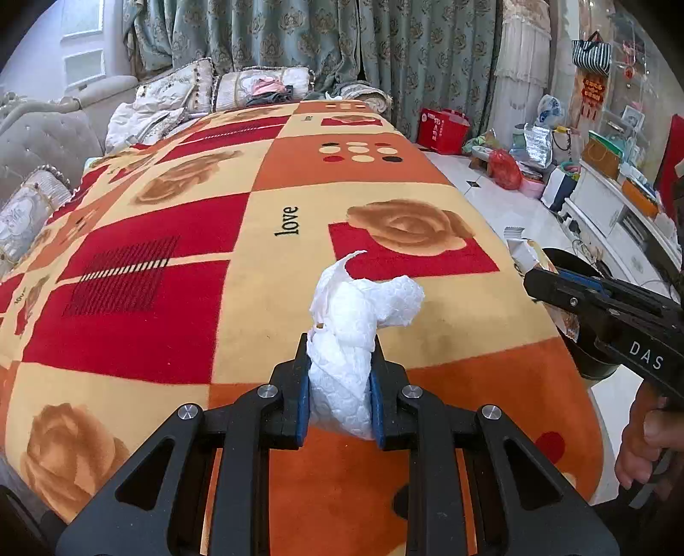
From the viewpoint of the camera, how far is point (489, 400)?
0.485 feet

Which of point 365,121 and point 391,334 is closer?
point 391,334

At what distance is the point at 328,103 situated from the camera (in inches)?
33.12

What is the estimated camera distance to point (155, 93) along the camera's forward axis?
1182 millimetres

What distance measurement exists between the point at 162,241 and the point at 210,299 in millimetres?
133

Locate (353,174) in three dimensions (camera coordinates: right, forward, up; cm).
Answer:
(2.3, 36.7, 15.4)

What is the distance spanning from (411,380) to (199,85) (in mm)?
2044

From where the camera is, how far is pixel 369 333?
0.330 feet

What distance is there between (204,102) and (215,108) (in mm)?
119

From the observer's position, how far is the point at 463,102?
1759 mm

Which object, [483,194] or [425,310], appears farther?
[483,194]

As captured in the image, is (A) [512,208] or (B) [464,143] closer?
(A) [512,208]

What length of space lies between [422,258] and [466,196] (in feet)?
4.566

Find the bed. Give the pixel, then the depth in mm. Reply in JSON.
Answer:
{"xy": [265, 274], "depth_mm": 228}

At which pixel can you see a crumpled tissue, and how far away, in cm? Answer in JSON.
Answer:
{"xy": [355, 325], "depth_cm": 9.9}

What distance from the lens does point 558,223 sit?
1266 millimetres

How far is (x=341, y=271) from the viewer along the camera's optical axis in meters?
0.123

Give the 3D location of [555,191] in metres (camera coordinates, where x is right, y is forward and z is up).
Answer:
(1.523, 1.296, 0.618)

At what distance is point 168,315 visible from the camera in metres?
0.193
